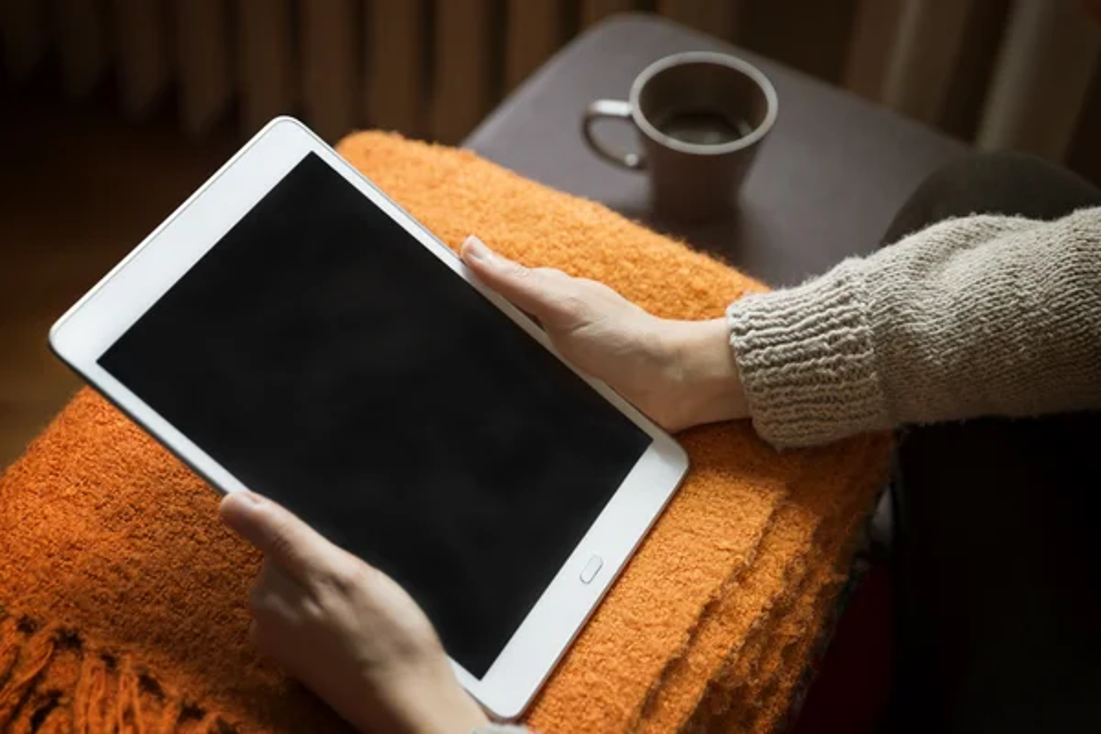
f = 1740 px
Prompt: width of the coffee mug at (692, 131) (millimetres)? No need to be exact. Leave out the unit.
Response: 86

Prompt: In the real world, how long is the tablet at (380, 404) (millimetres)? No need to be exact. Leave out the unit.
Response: 264

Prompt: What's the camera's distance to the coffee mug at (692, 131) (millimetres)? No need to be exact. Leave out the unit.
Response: 907

